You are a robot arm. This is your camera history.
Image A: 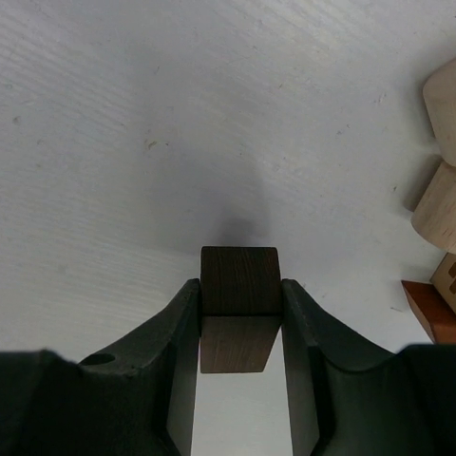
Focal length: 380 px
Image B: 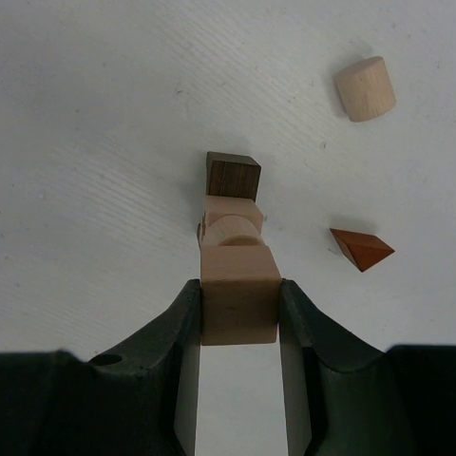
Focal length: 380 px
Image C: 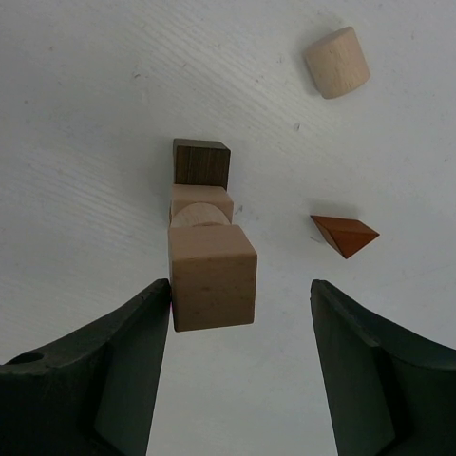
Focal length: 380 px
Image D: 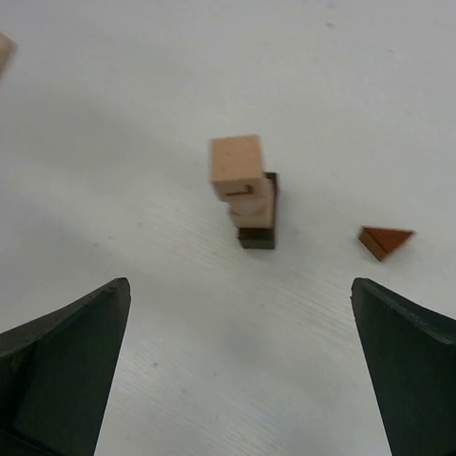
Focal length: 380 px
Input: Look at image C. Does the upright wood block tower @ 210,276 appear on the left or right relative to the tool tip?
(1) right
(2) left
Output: 2
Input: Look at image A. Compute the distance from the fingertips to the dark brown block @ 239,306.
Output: 0.023 m
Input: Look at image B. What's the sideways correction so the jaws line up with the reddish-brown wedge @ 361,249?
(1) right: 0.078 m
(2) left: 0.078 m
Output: 1
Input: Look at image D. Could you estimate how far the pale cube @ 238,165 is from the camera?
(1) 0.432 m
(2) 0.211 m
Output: 2
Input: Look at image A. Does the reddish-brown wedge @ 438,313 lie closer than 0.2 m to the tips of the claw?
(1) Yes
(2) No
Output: 1
